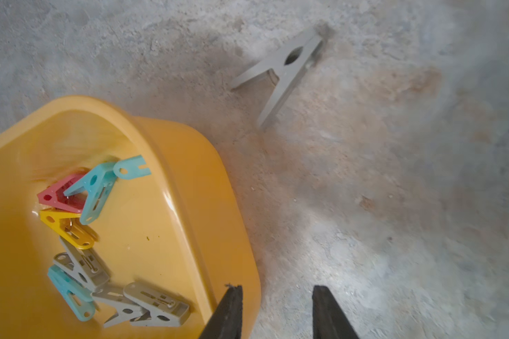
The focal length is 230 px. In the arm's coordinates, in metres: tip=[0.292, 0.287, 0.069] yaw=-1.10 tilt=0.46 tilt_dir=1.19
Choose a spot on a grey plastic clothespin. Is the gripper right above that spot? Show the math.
Grey plastic clothespin: pixel (168, 312)
Where the gripper would land: (306, 237)
Error right in the image: about -0.099 m
Error up in the image: about -0.063 m
Image right, in the arm's axes = (cos(yaw), sin(yaw)) = (cos(-1.10), sin(-1.10)) = (0.454, -0.891)
Image up, in the arm's axes = (-sin(yaw), cos(yaw)) = (0.891, 0.454)
Move = error right * image right + error up * image up = -0.099 * (0.454, -0.891) + (-0.063) * (0.891, 0.454) = (-0.101, 0.060) m
Goal = tip + move = (0.292, 0.287) + (-0.101, 0.060) = (0.191, 0.347) m
Length of the move = sqrt((-0.101)^2 + 0.060^2) = 0.117 m
Lined up (within 0.02 m)? 0.117 >= 0.02, so no
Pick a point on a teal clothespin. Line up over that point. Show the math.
Teal clothespin: pixel (66, 285)
Where the gripper would land: (306, 237)
Error right in the image: about -0.202 m
Error up in the image: about -0.060 m
Image right, in the arm's axes = (cos(yaw), sin(yaw)) = (cos(-1.10), sin(-1.10)) = (0.454, -0.891)
Image up, in the arm's axes = (-sin(yaw), cos(yaw)) = (0.891, 0.454)
Move = error right * image right + error up * image up = -0.202 * (0.454, -0.891) + (-0.060) * (0.891, 0.454) = (-0.145, 0.153) m
Goal = tip + move = (0.292, 0.287) + (-0.145, 0.153) = (0.147, 0.440) m
Length of the move = sqrt((-0.145)^2 + 0.153^2) = 0.211 m
Lined up before the move (within 0.02 m)? 0.211 >= 0.02, so no
